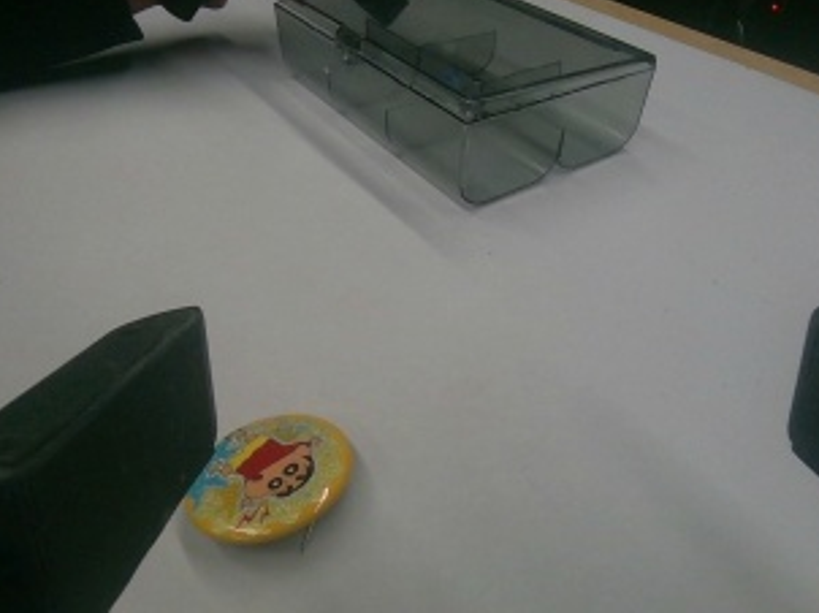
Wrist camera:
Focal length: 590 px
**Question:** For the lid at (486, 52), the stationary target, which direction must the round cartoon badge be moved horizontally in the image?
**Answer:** right

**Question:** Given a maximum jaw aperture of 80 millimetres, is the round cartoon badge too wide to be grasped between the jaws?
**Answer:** no

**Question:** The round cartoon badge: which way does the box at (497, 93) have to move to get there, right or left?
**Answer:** left

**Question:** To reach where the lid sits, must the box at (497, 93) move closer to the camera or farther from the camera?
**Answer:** farther

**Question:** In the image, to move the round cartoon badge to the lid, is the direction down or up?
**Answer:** up

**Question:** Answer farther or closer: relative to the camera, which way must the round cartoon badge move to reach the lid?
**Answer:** farther

